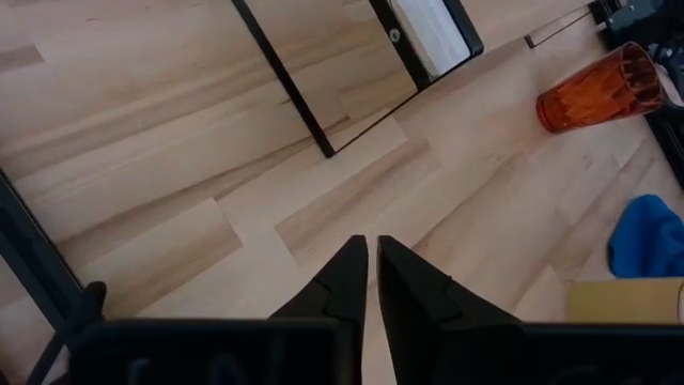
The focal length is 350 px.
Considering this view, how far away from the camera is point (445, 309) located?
2.45 inches

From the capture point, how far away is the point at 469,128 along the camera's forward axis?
0.43m

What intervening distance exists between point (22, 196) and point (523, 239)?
490mm

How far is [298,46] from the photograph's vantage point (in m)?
0.34

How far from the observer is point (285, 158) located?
0.32 metres

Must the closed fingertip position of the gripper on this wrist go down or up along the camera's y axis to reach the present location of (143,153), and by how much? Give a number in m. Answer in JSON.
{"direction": "up", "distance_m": 0.052}

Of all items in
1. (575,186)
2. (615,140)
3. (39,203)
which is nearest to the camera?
(39,203)

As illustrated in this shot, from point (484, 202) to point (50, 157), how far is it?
41.6cm

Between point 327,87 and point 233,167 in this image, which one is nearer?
point 233,167

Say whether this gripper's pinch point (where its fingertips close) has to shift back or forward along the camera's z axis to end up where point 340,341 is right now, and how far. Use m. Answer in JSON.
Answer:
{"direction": "back", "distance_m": 0.073}

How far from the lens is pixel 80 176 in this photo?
0.24 m

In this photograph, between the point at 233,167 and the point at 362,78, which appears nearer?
the point at 233,167

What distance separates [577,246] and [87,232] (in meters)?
0.57

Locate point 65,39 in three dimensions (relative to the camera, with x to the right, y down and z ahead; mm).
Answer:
(-208, -117, 256)

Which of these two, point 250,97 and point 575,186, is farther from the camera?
point 575,186

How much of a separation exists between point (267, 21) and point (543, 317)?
0.46m

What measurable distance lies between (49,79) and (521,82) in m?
0.53

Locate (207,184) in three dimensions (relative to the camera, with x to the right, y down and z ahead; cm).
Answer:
(-11.1, -0.9, 28.0)

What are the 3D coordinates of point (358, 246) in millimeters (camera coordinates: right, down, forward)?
(4, 14, 95)

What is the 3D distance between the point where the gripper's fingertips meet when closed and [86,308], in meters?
0.20

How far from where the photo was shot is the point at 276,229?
11.78 inches

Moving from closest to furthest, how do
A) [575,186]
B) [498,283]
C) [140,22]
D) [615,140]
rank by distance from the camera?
[140,22] → [498,283] → [575,186] → [615,140]

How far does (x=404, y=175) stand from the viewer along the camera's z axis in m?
0.37

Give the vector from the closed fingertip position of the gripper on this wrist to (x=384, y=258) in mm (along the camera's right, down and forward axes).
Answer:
(1, -2, -17)

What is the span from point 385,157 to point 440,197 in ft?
0.27

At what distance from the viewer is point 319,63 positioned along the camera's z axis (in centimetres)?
34.8

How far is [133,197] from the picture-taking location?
25.5 cm
